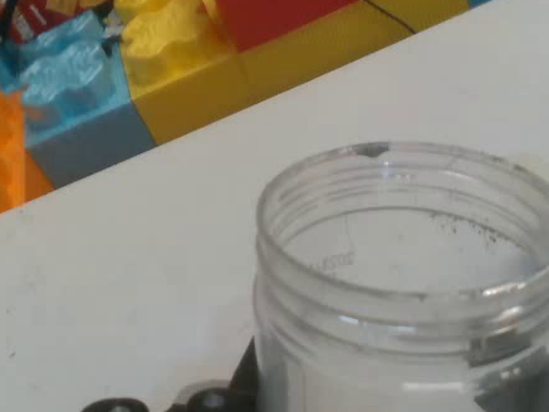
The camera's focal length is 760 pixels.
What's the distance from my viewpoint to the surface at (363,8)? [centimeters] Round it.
94 cm

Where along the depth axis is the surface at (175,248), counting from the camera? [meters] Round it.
0.60 m

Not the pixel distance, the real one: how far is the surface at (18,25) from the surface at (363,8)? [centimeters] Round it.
46 cm

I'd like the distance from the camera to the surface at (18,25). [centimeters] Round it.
103 cm

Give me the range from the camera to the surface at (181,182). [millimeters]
657 mm

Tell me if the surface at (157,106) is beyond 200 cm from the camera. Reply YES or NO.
NO

